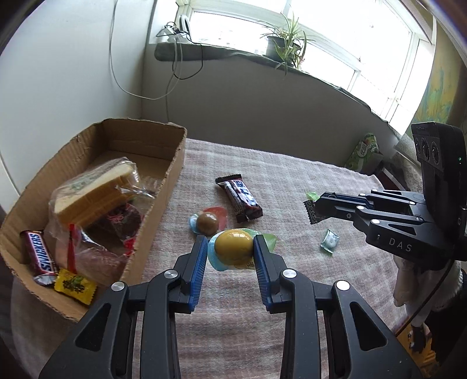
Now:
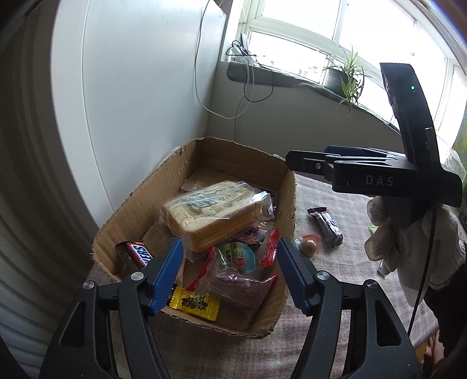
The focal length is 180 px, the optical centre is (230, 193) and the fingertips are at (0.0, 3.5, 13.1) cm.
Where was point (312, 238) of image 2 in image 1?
[213, 211]
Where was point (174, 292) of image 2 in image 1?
[58, 275]
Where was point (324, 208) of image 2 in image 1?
[237, 175]
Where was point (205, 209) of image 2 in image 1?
[77, 190]
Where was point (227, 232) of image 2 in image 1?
[94, 211]
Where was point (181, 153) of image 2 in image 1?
[78, 140]
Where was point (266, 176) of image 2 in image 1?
[163, 148]
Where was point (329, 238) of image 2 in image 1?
[238, 210]
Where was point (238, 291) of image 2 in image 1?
[94, 270]
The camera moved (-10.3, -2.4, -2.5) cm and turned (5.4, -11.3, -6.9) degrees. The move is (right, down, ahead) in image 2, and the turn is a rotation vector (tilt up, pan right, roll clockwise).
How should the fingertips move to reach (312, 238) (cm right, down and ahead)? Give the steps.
Same point in image 1: (213, 211)
Lens distortion: too large to triangulate
Depth ≈ 24.4 cm
Right of the camera ≈ 12.3 cm
Down from the camera ≈ 6.7 cm
Offset = (right, down, depth) - fingertips = (12.3, 6.7, 24.4) - (0.0, 3.5, 13.1) = (12.3, 3.2, 11.3) cm
Is that point where the fingertips would close? no
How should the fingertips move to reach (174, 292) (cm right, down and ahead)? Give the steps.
Same point in image 1: (58, 275)
Lens distortion: too large to triangulate
Depth ≈ 15.0 cm
Right of the camera ≈ -5.4 cm
Down from the camera ≈ 9.6 cm
Offset = (right, down, depth) - fingertips = (-5.4, 9.6, 15.0) - (0.0, 3.5, 13.1) = (-5.4, 6.1, 1.9) cm
Is that point where the fingertips would close? no
